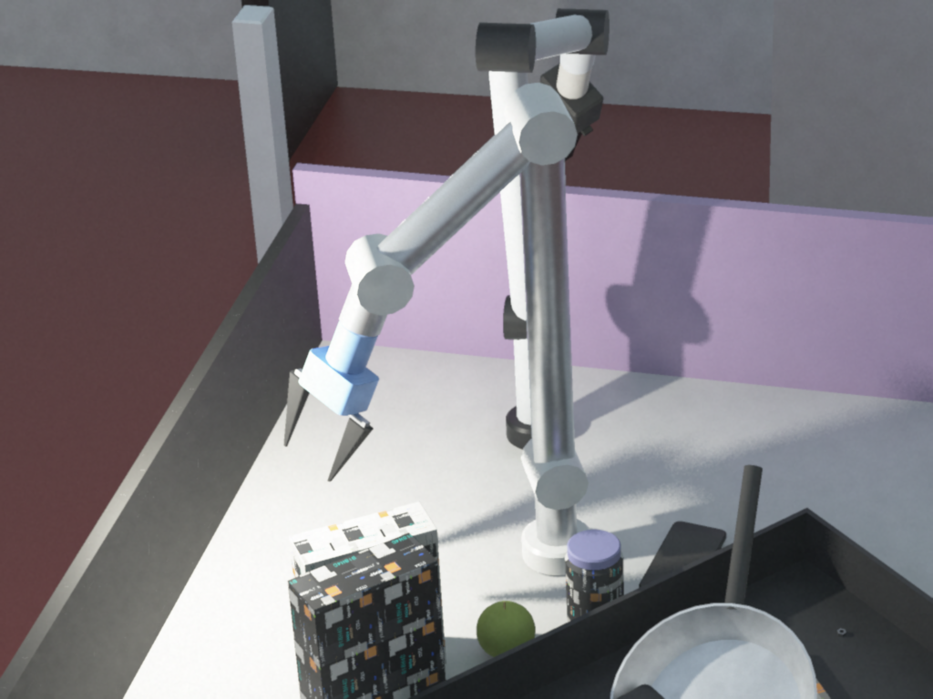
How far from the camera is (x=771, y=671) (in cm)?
284.9

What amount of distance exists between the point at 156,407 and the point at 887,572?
2.060 m

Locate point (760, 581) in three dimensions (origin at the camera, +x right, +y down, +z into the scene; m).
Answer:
(0.366, 0.289, 3.122)

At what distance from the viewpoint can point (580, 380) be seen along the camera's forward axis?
3520 millimetres

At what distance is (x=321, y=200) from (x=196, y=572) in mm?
600

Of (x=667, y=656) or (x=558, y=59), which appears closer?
(x=667, y=656)

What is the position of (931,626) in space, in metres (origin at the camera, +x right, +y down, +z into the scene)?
(0.551, 0.329, 2.974)

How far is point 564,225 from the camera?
9.542 feet

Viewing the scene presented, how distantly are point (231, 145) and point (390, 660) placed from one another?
9.479 ft

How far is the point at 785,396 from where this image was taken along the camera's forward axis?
3.464m

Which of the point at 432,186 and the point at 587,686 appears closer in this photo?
the point at 587,686

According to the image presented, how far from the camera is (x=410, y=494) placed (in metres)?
3.314

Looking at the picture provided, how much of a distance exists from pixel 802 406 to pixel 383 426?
0.576 meters

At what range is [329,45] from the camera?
5735 mm

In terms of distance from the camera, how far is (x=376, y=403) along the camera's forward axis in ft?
11.472

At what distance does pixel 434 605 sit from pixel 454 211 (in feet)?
1.484

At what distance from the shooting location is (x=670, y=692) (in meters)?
2.878

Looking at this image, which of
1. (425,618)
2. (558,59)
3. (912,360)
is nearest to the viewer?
(425,618)

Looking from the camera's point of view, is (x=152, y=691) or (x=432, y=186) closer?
(x=152, y=691)

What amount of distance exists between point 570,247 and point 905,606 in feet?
2.414

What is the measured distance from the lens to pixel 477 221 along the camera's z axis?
3.461 meters

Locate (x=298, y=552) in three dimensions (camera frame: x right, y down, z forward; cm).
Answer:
(-19.3, 23.3, 288.6)

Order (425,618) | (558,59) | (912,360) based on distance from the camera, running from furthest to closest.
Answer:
(558,59) > (912,360) > (425,618)
